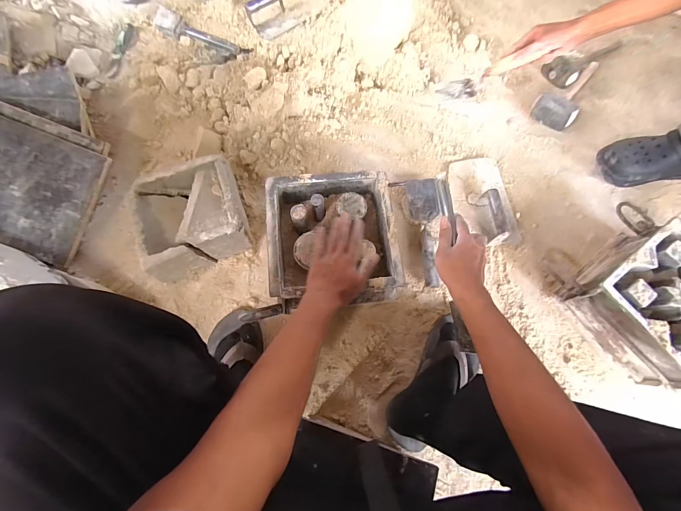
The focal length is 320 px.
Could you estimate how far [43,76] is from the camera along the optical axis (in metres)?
0.70

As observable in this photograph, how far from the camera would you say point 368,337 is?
2.138 ft

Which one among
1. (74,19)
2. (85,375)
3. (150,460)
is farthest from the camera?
(74,19)

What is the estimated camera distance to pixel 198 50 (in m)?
0.86

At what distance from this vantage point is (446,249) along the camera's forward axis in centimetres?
49.6

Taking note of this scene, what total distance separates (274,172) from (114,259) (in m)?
0.40

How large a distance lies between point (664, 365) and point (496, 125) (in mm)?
623

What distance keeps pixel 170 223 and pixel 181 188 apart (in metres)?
0.08

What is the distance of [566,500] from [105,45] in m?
1.30

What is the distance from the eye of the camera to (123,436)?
0.739 ft

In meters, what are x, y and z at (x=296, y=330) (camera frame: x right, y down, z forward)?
(-0.055, 0.094, 0.398)

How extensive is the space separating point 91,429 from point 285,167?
0.64 m

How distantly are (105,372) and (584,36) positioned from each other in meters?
0.95

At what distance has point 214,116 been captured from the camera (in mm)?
784

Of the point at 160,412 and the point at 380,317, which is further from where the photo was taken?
the point at 380,317

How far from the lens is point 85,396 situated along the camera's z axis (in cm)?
20.7

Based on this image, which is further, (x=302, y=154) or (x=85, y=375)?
(x=302, y=154)

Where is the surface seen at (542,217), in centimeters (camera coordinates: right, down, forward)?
(46.9, -8.8, 73.3)

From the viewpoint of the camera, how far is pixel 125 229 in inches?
28.02

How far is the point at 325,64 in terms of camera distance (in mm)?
806

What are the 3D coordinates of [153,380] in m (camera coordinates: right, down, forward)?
(-0.149, 0.099, 0.251)

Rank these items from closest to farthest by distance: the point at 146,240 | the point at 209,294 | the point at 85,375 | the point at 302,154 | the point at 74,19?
the point at 85,375
the point at 146,240
the point at 209,294
the point at 302,154
the point at 74,19

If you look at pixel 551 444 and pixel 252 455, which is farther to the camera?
pixel 551 444
